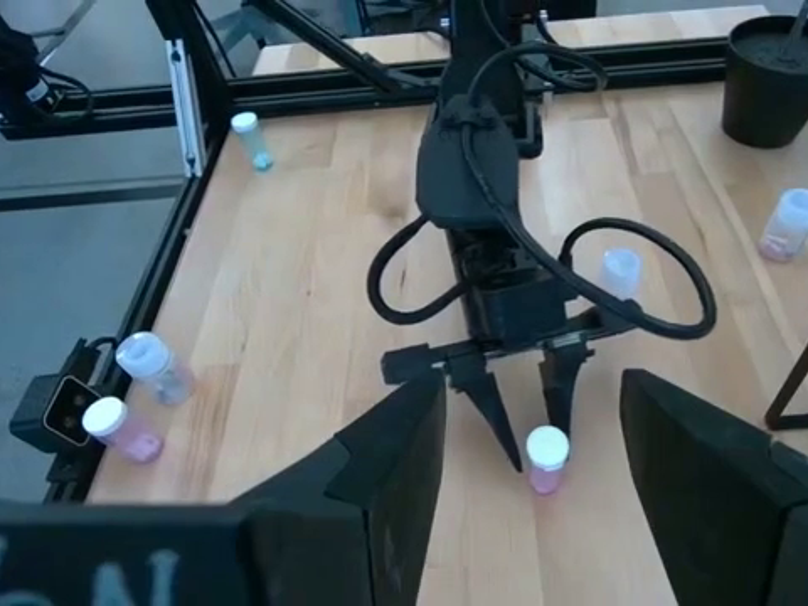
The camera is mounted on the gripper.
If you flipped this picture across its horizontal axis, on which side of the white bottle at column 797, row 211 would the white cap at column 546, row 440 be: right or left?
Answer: left
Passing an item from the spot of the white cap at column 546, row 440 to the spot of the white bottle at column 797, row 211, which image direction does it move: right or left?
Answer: right
